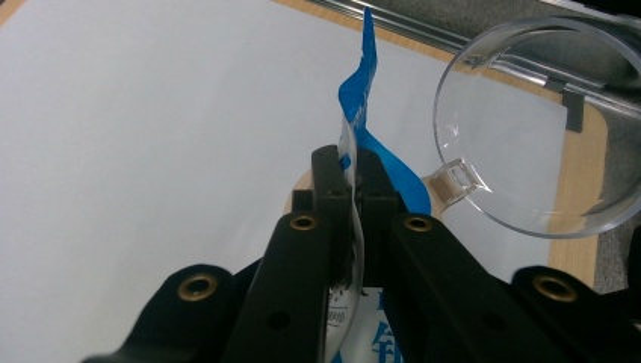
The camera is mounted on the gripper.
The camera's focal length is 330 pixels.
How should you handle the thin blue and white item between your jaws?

Grip it gently to avoid tearing it.

what depth is the surface at (566, 129) at
Report lengths in inches. Digits only.

11.9

Measure the straight-line distance from the surface at (76, 221) to the cup @ (528, 129). Report lengths in inches. Digits only.

15.0

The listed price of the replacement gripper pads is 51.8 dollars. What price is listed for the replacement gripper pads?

The listed price is 51.8 dollars.

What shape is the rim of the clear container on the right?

The rim is round.

Please compare the surface at (396, 43) and the surface at (478, 195) and say which is nearer to the camera.

surface at (478, 195)

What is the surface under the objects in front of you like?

It is a plain white surface with light wood-coloured edging.

